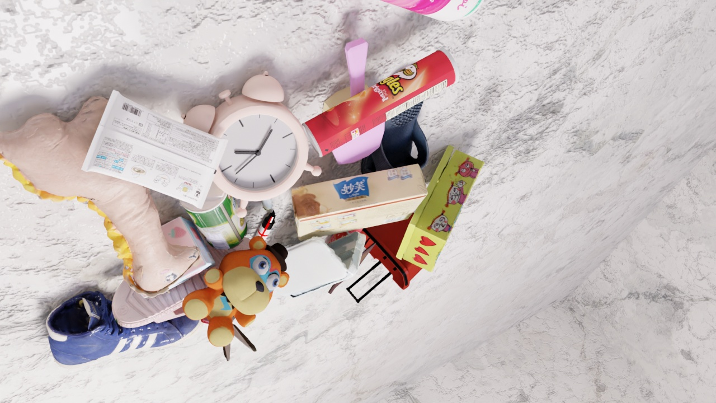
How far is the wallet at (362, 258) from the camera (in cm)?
99.5
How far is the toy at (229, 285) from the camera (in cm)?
77.9
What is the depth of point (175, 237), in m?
0.69
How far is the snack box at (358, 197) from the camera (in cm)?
85.0
